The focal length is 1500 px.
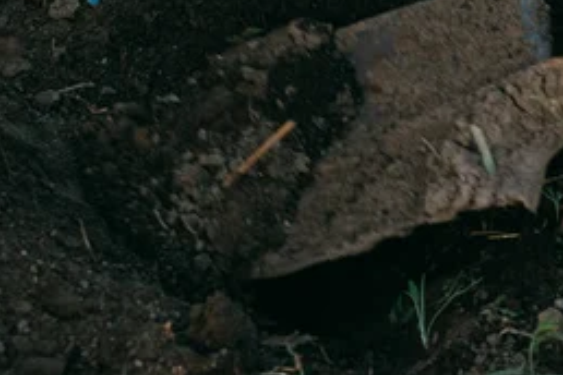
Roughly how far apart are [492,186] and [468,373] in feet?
1.17

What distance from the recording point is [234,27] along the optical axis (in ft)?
9.76

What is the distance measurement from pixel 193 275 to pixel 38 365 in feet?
1.19

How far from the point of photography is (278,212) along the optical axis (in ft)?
9.06

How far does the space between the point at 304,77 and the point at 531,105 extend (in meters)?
0.43

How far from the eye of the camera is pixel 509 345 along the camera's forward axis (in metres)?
2.62

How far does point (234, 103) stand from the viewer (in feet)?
9.26

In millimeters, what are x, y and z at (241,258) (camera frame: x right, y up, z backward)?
(-73, -128, -2729)

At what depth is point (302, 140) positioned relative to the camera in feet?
9.22

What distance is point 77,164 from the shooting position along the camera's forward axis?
2.76 m

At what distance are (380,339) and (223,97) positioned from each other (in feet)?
1.77

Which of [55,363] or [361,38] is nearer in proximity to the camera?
[55,363]

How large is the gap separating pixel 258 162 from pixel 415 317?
0.40m

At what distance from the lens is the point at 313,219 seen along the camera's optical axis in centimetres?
276

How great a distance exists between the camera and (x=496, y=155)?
2.75 meters

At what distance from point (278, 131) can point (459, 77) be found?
379mm

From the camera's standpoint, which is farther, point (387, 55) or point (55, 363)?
point (387, 55)

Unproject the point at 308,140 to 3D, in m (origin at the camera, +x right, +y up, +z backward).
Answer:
(0.05, 0.09, -2.81)

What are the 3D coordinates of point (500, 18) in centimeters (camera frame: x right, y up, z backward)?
(43, 33, -294)

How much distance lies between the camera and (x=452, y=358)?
8.58 feet
